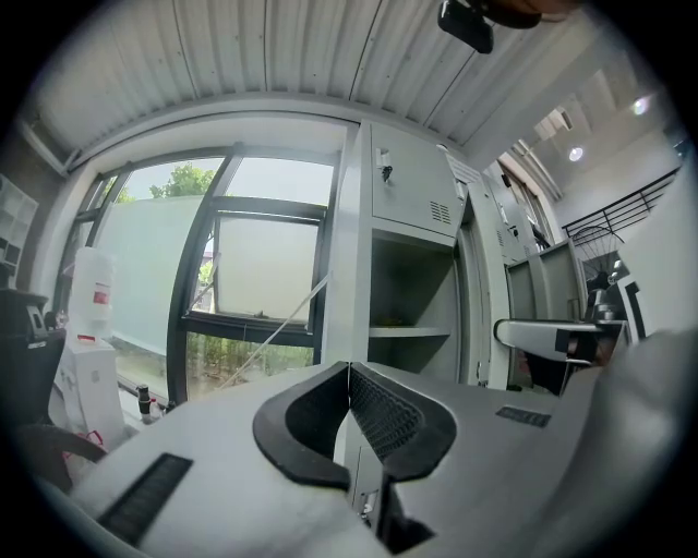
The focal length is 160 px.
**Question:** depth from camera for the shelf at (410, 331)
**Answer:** about 31.7 centimetres

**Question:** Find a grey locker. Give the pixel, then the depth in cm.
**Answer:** (411, 196), 39.8 centimetres

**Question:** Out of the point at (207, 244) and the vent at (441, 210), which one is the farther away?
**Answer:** the point at (207, 244)

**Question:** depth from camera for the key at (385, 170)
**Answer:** about 36.5 centimetres

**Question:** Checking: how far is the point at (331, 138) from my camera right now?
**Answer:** about 114.6 centimetres

